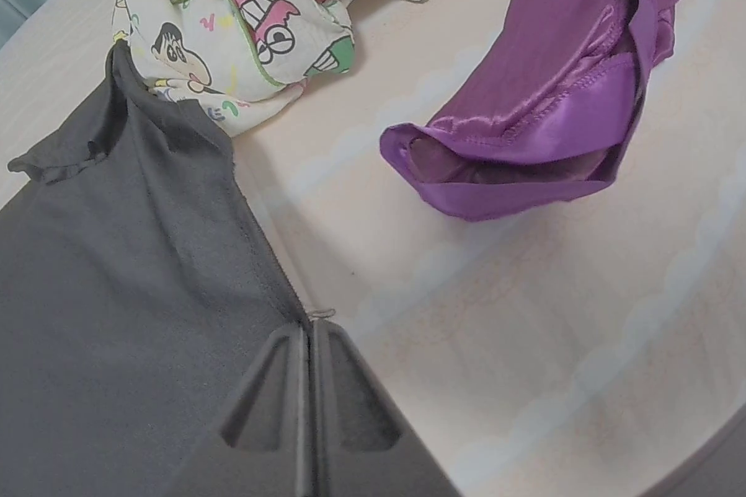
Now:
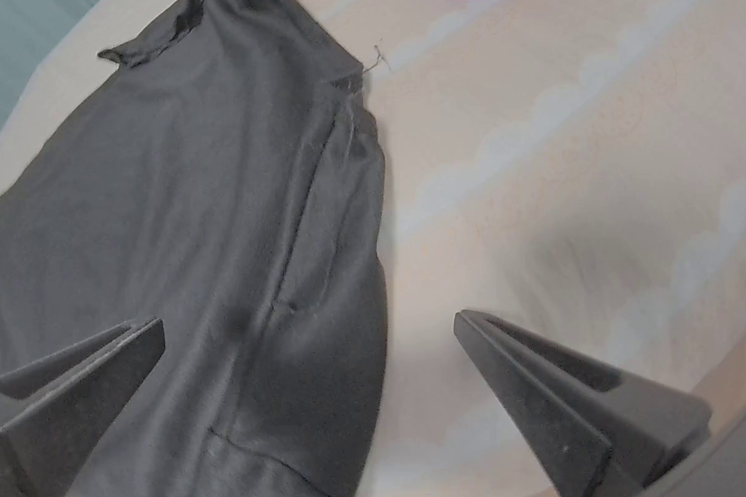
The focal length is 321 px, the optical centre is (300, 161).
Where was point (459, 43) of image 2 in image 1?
[450, 306]
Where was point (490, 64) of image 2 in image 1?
[482, 349]
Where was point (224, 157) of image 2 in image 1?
[177, 405]
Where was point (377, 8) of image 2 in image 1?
[348, 207]
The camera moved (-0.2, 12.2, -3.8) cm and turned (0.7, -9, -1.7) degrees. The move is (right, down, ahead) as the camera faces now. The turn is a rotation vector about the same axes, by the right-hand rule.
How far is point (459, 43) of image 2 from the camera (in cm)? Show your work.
In image 1: (450, 306)
Lens distortion: too large to triangulate
Depth by eye ≈ 14.4 cm
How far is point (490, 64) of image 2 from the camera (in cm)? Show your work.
In image 1: (482, 349)
Lens distortion: too large to triangulate
Depth by eye ≈ 13.0 cm
